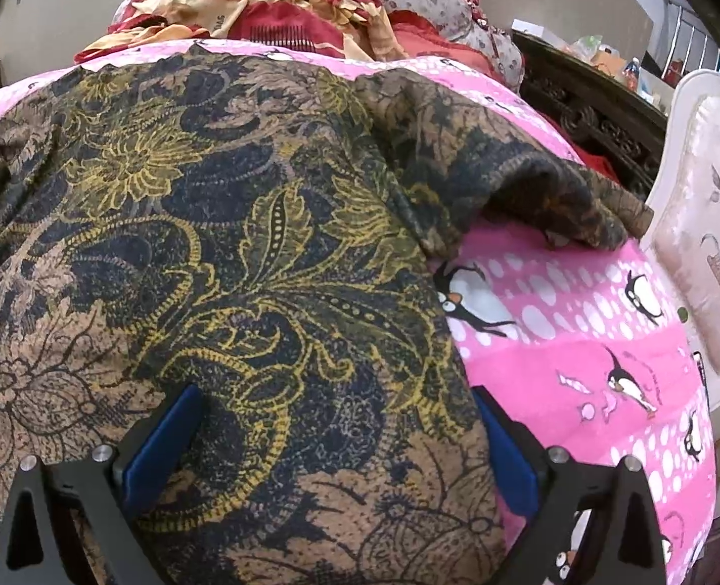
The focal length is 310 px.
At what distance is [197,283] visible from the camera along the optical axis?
0.114 m

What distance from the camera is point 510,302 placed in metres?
0.157

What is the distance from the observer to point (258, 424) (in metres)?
0.089

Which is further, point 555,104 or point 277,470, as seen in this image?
point 555,104

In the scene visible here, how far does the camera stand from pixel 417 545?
2.73 inches

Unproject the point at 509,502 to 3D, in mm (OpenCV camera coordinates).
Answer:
(46, 61, 68)

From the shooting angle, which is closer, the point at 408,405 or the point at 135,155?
the point at 408,405

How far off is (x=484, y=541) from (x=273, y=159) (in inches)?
7.86

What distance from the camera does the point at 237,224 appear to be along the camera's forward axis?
0.134 m

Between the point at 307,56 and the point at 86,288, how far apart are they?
37.0cm

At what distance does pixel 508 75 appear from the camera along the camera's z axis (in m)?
0.737

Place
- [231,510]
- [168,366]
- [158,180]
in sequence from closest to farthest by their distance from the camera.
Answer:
[231,510] → [168,366] → [158,180]

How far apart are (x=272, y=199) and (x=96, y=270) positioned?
9.3 cm

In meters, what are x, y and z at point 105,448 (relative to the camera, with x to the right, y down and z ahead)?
(-0.067, 0.042, 0.054)

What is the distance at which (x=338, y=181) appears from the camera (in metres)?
0.161

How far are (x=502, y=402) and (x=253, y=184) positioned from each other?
6.06 inches

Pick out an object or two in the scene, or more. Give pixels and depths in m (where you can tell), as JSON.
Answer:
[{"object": "white padded chair", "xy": [708, 231]}, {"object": "garment", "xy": [218, 236], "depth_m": 0.128}, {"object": "sheet", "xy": [597, 358]}]

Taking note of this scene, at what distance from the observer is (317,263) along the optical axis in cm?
13.2
